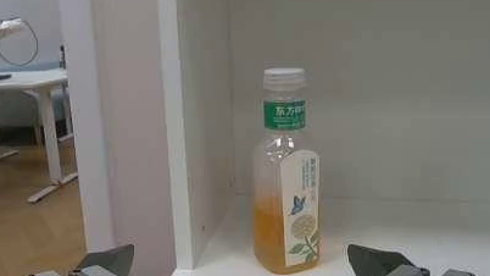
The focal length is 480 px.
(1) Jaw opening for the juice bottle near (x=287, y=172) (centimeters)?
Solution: 6.5
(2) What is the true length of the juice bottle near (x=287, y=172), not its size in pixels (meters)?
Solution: 0.203
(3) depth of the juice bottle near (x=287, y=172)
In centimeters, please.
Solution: 45.7
